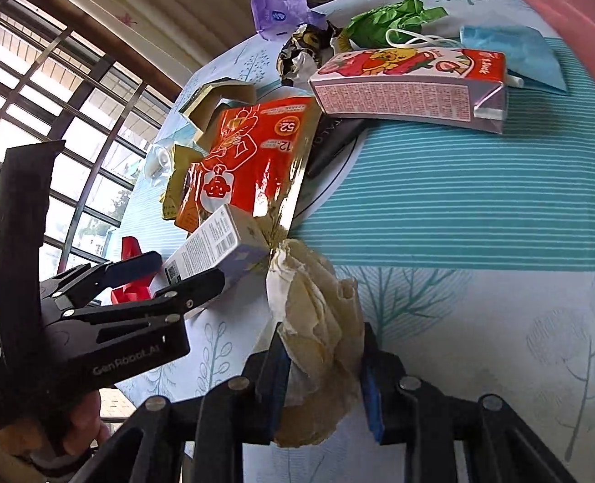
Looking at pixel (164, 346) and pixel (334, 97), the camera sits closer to pixel (164, 346).
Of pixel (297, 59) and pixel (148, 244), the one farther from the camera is pixel (148, 244).
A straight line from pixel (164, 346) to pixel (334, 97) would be 0.192 m long.
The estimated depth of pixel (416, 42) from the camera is 0.153 m.
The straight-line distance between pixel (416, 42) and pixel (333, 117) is 0.093 m.
